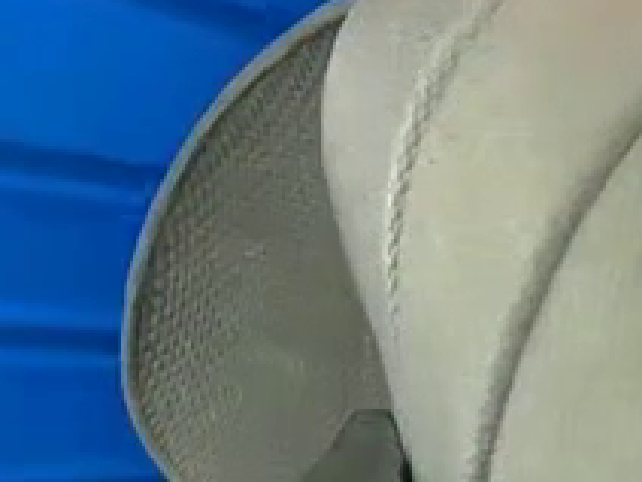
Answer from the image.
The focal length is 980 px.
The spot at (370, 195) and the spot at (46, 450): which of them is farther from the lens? The spot at (46, 450).
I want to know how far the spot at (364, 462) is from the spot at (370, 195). About 2.7 centimetres.
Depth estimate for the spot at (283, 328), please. About 13.9 centimetres.
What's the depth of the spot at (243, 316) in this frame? About 13.9 centimetres.
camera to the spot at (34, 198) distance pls About 16.2 centimetres.
